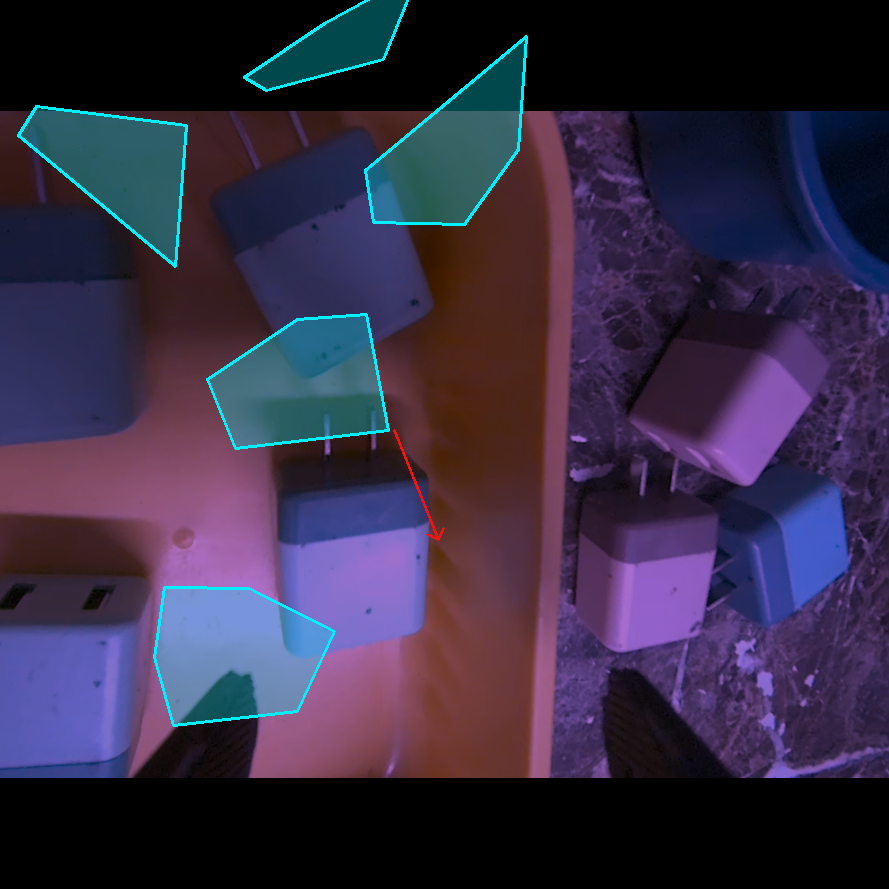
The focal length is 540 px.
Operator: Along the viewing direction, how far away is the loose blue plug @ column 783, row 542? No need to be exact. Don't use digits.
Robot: one hundred eighty-eight millimetres
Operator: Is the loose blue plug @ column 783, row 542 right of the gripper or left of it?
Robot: right
